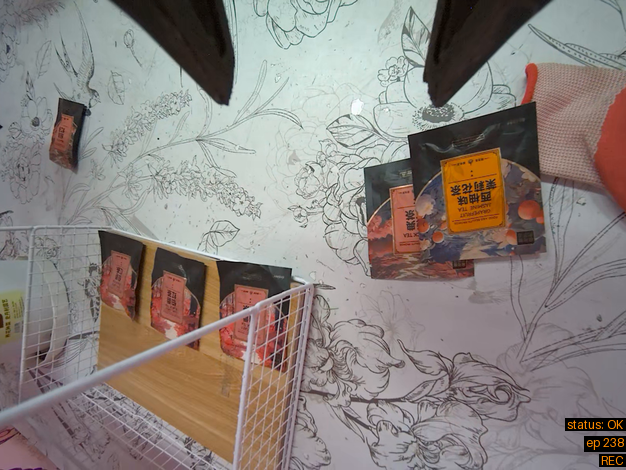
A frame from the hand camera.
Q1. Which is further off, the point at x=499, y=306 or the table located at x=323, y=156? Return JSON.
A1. {"result": "table located at x=323, y=156"}

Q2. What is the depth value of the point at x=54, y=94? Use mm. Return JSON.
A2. {"result_mm": 424}

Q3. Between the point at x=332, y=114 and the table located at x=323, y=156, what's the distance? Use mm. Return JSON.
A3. {"result_mm": 35}

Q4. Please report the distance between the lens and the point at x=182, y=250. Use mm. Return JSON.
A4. {"result_mm": 294}

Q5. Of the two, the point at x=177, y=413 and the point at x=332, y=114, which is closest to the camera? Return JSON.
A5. {"result": "point at x=332, y=114"}

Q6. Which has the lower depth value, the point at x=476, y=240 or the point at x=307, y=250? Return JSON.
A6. {"result": "point at x=476, y=240"}

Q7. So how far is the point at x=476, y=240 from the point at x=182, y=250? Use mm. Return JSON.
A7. {"result_mm": 282}

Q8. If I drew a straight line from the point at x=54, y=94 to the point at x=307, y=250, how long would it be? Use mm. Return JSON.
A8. {"result_mm": 473}

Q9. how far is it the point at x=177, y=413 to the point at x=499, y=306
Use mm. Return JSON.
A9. {"result_mm": 342}

